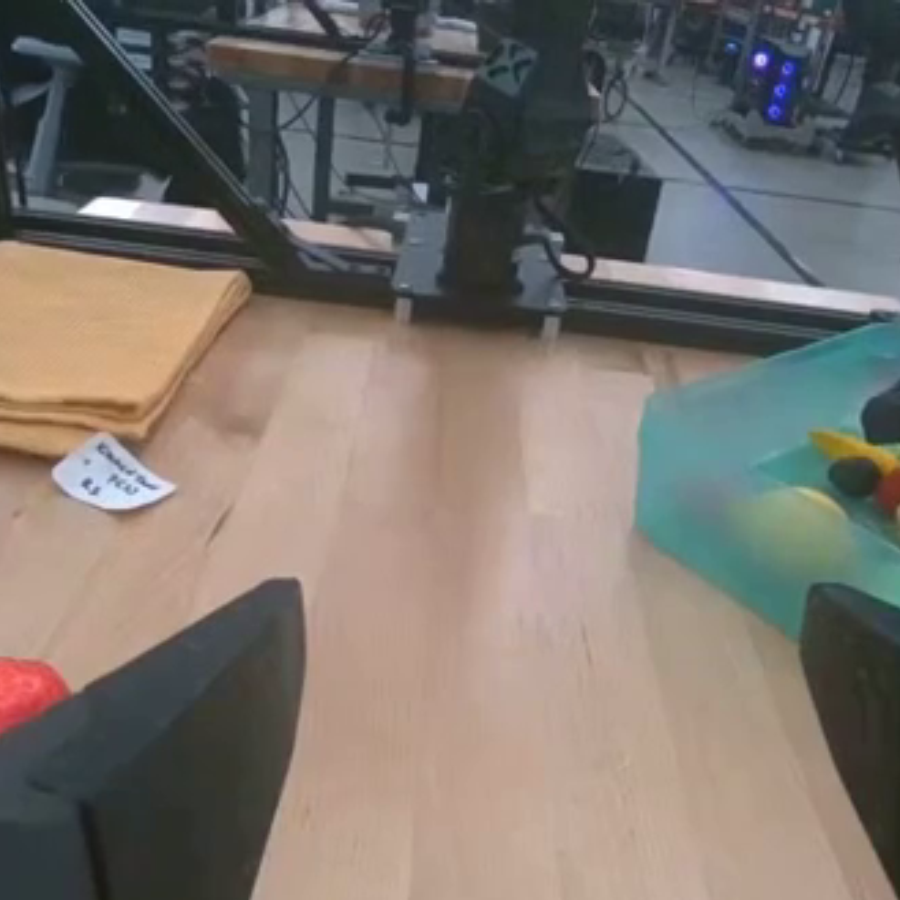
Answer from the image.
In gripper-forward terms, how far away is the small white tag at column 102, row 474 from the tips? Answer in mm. 296 millimeters
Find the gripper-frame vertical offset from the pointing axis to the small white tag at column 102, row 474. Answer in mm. Down: 88 millimeters
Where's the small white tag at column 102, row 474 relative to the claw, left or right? Left
